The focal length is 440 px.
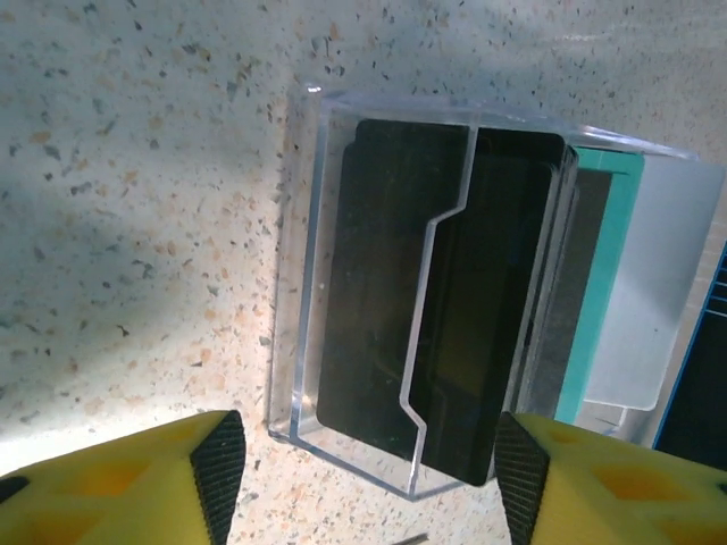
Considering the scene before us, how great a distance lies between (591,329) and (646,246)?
0.116ft

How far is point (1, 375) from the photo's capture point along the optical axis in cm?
9.0

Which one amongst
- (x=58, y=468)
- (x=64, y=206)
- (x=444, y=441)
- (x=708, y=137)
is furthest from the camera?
(x=708, y=137)

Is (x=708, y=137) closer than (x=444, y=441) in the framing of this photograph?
No

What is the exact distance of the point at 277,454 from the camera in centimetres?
14.4

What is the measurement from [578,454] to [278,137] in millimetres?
97

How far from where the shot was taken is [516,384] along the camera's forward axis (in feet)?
0.370

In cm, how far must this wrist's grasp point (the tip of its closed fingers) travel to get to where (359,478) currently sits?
9.5

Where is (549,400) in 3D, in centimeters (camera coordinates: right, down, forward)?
(6.0, 4.1, 14.2)

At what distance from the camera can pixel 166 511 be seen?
0.060m

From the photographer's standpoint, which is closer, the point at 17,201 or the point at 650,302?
the point at 17,201

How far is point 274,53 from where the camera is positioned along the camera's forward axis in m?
0.109

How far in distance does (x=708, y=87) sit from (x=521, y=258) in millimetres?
340

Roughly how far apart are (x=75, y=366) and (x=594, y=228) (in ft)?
0.459

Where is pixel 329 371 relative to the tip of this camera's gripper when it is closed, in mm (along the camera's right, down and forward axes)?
(-11, -4, 39)

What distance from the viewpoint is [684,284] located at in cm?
14.8

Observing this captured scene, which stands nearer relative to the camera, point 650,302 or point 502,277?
point 502,277

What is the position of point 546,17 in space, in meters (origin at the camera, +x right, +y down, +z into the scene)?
(0.074, -0.103, 0.177)

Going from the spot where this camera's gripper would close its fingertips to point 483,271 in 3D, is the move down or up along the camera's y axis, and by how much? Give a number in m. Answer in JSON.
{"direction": "up", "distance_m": 0.034}

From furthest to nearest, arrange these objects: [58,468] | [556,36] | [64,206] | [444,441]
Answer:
[556,36] → [444,441] → [64,206] → [58,468]

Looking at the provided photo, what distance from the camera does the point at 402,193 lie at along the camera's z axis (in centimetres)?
11.1

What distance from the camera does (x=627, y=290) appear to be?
0.146 meters

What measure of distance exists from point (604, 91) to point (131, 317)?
23.8 centimetres

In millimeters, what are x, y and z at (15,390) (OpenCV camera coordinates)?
(-73, 25, 92)

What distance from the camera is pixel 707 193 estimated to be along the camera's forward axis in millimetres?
141

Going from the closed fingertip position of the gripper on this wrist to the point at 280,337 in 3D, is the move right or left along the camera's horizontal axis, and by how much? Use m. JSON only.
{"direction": "left", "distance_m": 0.026}

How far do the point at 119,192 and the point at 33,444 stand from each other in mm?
59
